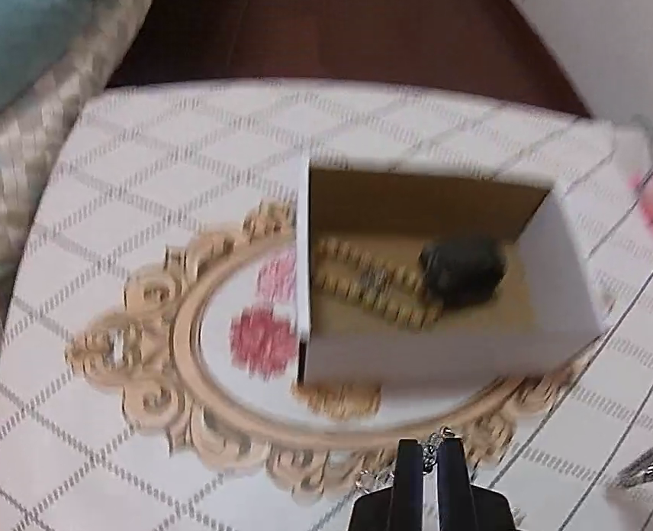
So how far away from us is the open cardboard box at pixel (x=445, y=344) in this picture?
235mm

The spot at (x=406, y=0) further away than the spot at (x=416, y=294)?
yes

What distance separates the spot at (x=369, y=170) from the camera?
292mm

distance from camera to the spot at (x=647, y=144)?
824mm

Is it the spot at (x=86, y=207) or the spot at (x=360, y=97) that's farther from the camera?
the spot at (x=360, y=97)

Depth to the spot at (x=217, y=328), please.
296mm

